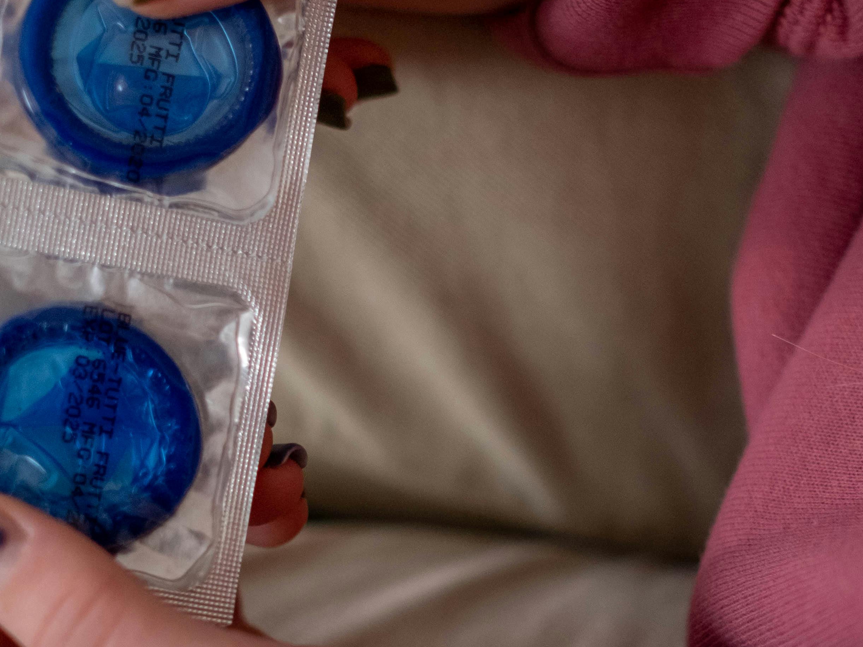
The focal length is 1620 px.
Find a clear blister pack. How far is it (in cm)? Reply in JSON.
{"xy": [101, 239], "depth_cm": 25.9}
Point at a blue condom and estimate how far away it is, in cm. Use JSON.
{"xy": [142, 78], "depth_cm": 25.5}
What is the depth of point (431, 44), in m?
0.327
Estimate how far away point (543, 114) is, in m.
0.335
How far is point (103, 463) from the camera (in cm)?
25.5
